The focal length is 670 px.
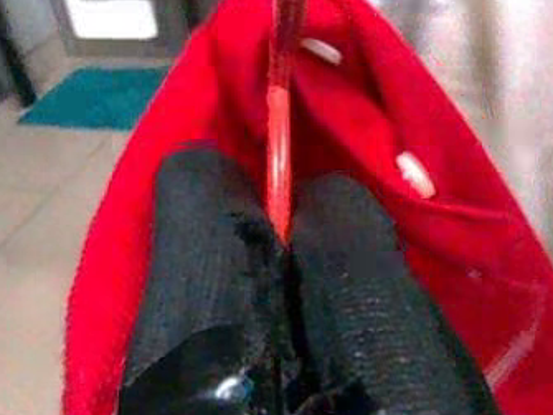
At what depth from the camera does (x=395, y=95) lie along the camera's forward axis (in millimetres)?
115

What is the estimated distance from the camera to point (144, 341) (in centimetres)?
6.3

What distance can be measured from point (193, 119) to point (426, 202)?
4.0 centimetres

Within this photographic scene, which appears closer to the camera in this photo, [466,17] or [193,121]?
[193,121]

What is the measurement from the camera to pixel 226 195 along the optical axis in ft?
0.256

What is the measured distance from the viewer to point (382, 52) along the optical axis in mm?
113

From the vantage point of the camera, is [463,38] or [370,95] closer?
[370,95]

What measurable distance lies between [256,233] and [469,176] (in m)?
0.055

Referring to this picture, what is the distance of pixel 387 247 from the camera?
75 mm

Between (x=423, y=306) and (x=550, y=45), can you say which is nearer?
(x=423, y=306)

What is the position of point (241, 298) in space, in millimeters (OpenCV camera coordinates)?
(-3, 8, 64)

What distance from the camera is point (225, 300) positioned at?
0.063 meters

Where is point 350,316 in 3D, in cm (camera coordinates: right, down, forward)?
(0.7, 1.0, 6.5)

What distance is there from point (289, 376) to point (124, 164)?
5.6 centimetres

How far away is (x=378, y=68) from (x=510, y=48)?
1.911ft

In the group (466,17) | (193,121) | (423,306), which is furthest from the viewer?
(466,17)

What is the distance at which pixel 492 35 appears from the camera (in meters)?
0.647

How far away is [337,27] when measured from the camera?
4.48 inches

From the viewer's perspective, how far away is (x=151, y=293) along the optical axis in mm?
67

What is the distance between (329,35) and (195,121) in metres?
0.028

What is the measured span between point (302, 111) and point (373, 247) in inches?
1.74

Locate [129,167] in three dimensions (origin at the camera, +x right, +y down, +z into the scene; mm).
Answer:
(-24, -6, 106)

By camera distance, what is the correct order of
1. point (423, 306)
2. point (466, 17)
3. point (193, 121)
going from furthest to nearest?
point (466, 17) → point (193, 121) → point (423, 306)
